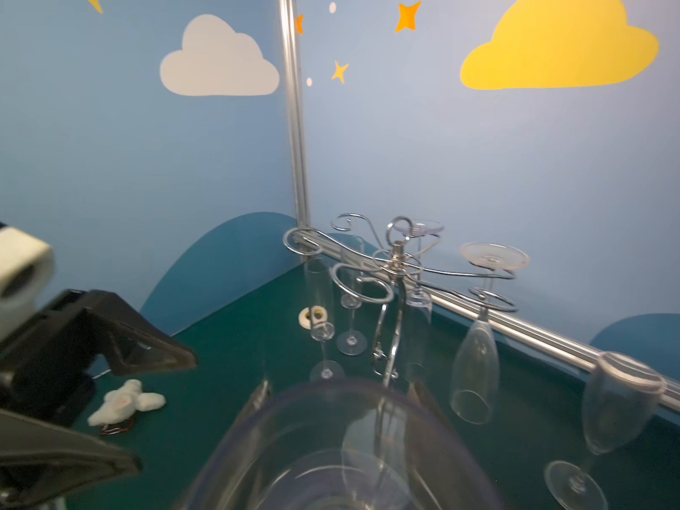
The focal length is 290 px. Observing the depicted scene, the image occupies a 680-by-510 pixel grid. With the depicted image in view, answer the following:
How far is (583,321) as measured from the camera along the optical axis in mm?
556

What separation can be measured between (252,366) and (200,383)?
0.104 metres

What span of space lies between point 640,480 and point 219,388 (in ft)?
2.231

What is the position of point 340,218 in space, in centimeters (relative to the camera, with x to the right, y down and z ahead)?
(0.0, -11.2, 88.3)

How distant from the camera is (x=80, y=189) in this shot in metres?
0.548

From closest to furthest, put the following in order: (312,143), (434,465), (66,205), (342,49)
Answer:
(434,465) → (66,205) → (342,49) → (312,143)

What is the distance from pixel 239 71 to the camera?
2.307 feet

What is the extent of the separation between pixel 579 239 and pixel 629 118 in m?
0.186

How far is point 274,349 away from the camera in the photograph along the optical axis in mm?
661

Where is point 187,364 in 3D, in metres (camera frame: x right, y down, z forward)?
(-0.113, 0.075, 0.214)

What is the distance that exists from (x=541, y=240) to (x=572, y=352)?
19.5 cm

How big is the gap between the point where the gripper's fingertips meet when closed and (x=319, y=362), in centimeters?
55.9

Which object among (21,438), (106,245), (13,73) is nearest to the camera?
(21,438)

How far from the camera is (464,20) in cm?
49.3

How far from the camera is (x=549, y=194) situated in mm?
513

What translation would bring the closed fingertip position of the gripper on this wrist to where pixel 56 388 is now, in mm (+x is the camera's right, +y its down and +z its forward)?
(-171, 33, 80)

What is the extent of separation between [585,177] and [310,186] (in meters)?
0.692

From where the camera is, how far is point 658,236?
1.460 feet

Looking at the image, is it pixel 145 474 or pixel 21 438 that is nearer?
pixel 21 438

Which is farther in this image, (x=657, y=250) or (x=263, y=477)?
(x=657, y=250)

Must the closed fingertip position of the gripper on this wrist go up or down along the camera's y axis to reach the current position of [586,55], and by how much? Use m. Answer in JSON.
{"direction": "up", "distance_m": 0.323}

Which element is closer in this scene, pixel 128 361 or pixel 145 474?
pixel 128 361

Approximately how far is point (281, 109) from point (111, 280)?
0.603 meters

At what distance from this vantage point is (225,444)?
0.072 meters

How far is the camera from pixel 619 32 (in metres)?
0.386

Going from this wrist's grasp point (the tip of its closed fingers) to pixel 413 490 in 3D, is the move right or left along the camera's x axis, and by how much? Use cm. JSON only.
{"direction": "right", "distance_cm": 2.0}

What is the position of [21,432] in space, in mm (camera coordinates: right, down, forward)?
(-152, 79, 139)
